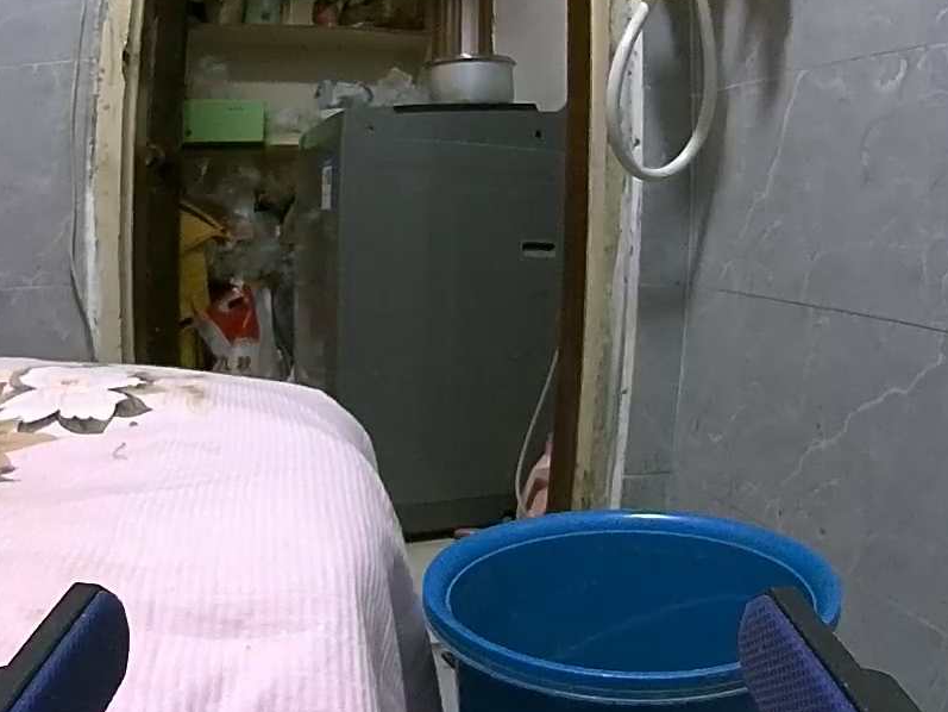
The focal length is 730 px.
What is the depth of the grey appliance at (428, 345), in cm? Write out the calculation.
Actual size ≈ 83.0 cm
Endpoints: (428, 106), (428, 534)
Size in pixels = 534 - 106 = 428 px
Depth = focal length · actual size / size in pixels = 730 · 83.0 / 428 = 141.6 cm
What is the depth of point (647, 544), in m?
0.544
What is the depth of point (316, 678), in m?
0.227
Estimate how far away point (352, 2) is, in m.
2.042
